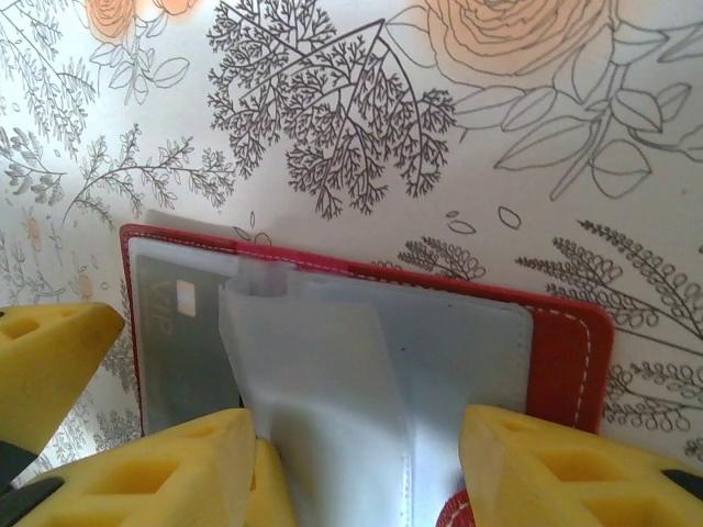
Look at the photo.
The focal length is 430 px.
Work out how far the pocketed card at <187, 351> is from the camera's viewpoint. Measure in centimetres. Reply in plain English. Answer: Roughly 14 centimetres.
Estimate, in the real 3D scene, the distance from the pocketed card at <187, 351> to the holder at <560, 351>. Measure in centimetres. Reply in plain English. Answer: I'd say 11 centimetres.
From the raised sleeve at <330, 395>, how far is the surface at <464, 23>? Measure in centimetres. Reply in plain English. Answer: Estimated: 9 centimetres.
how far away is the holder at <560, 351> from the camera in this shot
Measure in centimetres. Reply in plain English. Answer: Maybe 8 centimetres.
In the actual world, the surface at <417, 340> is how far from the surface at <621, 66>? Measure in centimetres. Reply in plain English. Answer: About 6 centimetres, straight-line.
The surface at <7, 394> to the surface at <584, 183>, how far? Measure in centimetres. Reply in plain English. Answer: Somewhere around 18 centimetres.
